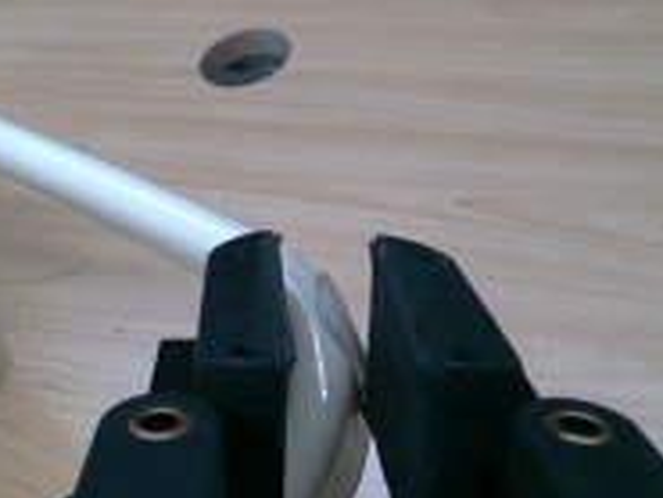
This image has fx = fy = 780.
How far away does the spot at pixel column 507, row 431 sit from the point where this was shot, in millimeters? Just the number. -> 75
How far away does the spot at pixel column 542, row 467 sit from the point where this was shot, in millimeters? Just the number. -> 67
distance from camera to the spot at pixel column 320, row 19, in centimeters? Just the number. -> 42.1
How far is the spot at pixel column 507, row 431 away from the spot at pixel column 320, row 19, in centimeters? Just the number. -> 37.5
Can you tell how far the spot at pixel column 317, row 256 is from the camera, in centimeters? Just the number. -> 31.5
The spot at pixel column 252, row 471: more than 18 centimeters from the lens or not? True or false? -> false
